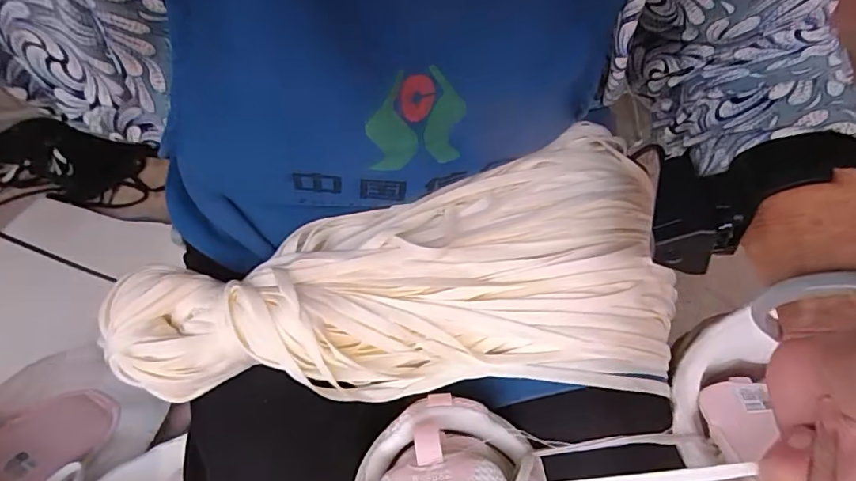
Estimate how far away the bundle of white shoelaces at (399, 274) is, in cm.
34.7
